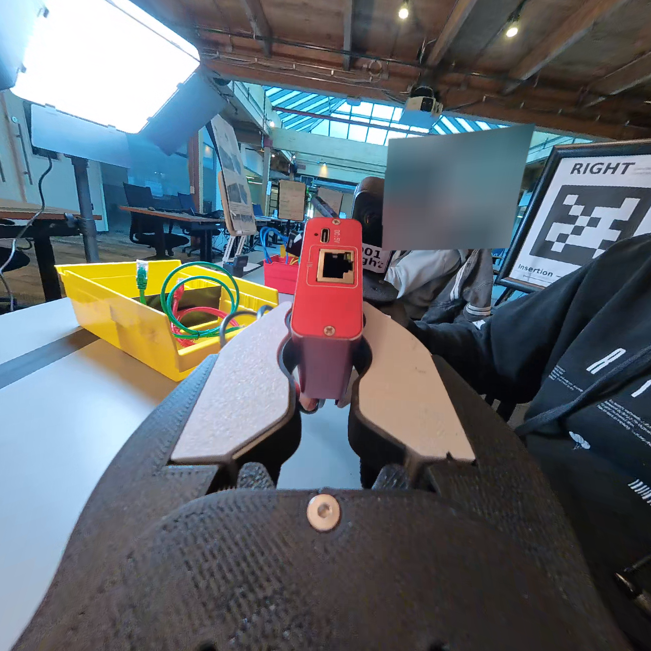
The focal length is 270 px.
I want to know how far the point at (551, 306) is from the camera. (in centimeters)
roughly 34.1 centimeters
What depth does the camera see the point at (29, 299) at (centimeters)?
roughly 213.8 centimeters
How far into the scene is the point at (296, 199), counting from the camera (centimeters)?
roughly 246.0 centimeters
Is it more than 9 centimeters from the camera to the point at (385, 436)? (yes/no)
no
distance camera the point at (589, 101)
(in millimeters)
roughly 3854 millimeters
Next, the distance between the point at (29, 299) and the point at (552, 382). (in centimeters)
roughly 316.9 centimeters
